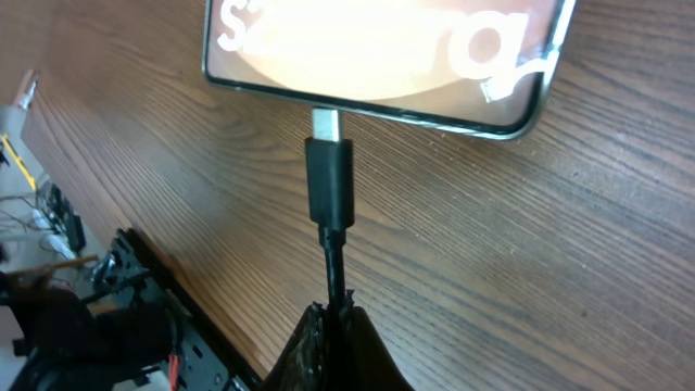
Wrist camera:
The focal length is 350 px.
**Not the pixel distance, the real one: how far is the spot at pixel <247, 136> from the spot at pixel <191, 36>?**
Straight line: 16.5 centimeters.

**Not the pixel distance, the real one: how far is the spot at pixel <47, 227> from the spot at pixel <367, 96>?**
Straight line: 309.5 centimeters.

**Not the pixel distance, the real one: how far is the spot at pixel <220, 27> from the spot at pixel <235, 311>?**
Straight line: 33.5 centimeters.

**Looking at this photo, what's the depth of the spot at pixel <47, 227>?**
238.5 centimeters.

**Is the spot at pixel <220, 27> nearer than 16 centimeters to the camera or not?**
yes

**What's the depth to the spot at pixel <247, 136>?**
Estimated at 37.2 centimeters.

